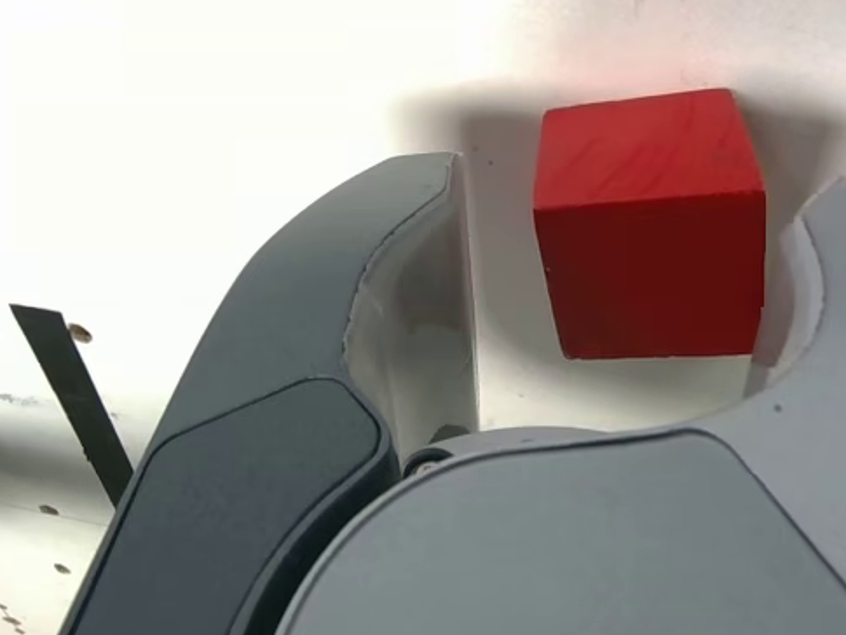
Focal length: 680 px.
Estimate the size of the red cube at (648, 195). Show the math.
True size ≈ 5.4 cm
Edge pixels: (646, 98), (653, 356)
Size in pixels = √((653 − 646)² + (356 − 98)²) = 258 px
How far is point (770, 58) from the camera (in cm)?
14.0
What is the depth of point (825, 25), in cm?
13.4
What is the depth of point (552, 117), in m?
0.148
